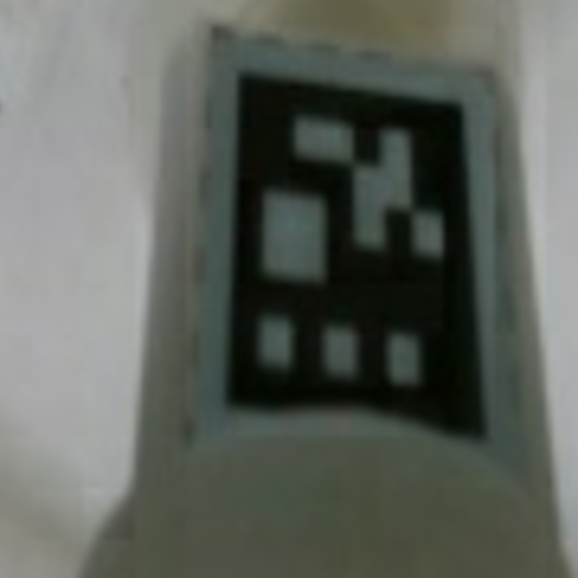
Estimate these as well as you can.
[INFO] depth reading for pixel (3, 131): 5.9 in.
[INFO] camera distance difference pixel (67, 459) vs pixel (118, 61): 1.3 in.
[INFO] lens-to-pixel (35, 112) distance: 5.9 in.
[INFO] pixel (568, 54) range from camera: 5.5 in.
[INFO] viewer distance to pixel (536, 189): 5.9 in.
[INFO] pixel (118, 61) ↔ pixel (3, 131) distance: 0.8 in.
